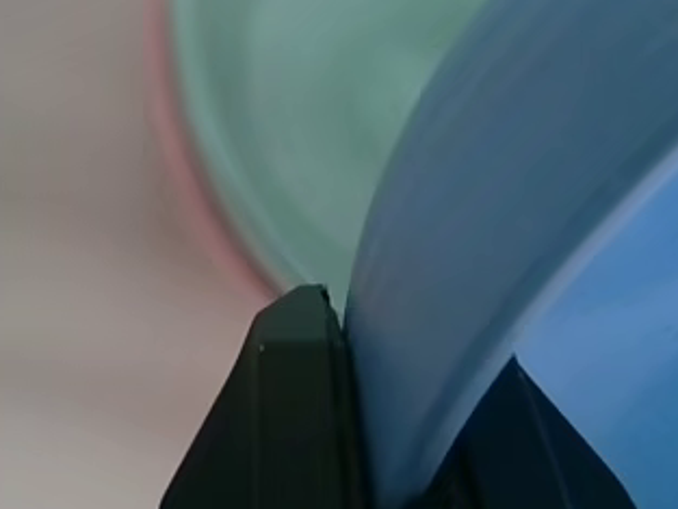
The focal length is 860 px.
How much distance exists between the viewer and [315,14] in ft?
0.650

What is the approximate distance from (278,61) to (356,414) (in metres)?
0.135

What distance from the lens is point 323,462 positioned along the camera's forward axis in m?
0.064

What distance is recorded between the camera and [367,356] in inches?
2.89

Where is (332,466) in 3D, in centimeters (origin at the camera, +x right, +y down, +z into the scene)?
(-0.1, 1.6, 6.3)

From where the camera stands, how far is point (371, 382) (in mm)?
71

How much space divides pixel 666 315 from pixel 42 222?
0.407 ft

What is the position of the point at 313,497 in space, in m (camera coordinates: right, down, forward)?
(-0.002, 0.017, 0.061)

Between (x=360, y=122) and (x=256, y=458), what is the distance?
0.148 meters

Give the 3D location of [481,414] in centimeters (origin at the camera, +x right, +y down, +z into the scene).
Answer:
(1.1, 1.3, 7.0)

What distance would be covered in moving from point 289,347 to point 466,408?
0.018 m

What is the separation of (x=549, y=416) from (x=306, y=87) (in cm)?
13.8

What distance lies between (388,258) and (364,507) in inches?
0.84

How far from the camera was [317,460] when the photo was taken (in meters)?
0.064

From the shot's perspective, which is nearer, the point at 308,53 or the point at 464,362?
the point at 464,362

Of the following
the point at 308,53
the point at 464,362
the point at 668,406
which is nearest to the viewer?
the point at 464,362

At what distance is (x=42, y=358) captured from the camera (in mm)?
179

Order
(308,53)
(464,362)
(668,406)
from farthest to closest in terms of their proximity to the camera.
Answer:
(308,53) > (668,406) > (464,362)

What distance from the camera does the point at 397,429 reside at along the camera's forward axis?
0.066 meters

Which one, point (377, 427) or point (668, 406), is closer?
point (377, 427)

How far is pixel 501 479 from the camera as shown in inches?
2.54

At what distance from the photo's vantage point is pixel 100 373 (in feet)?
0.600
